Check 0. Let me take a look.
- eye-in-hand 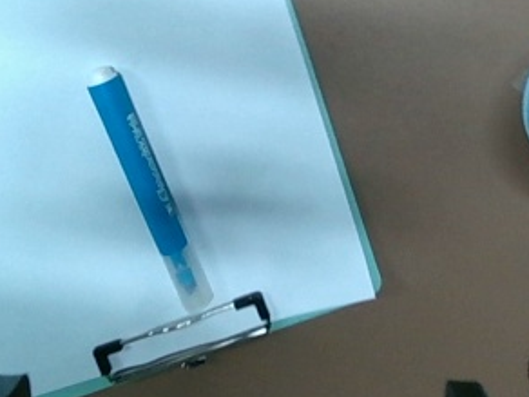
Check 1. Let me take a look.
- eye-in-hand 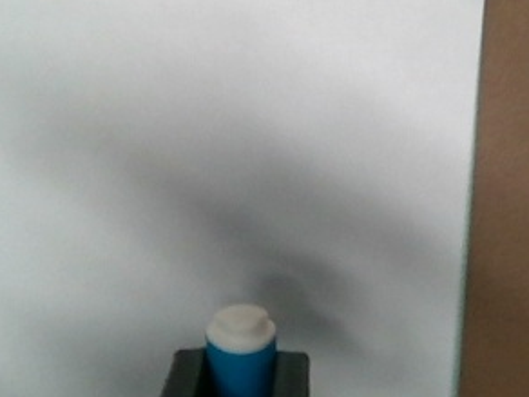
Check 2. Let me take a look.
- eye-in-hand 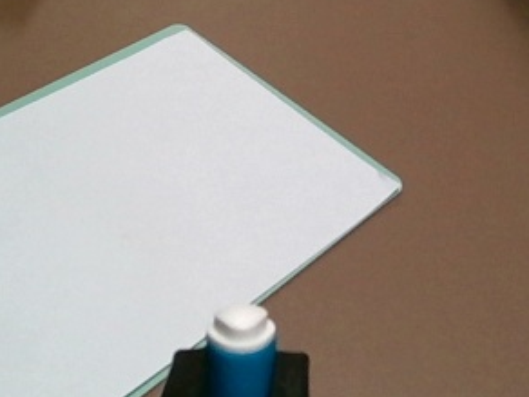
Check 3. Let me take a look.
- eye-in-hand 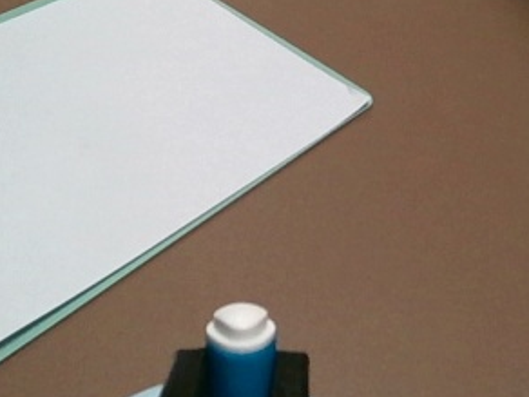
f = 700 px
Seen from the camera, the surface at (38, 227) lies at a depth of 0.34 m.
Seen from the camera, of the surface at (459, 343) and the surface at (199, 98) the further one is the surface at (199, 98).
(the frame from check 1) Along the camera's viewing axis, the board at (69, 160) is 0.24 m out.
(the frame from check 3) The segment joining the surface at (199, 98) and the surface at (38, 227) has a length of 0.12 m.
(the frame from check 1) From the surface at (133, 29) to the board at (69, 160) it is 0.05 m.
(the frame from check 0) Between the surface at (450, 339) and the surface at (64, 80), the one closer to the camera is the surface at (64, 80).
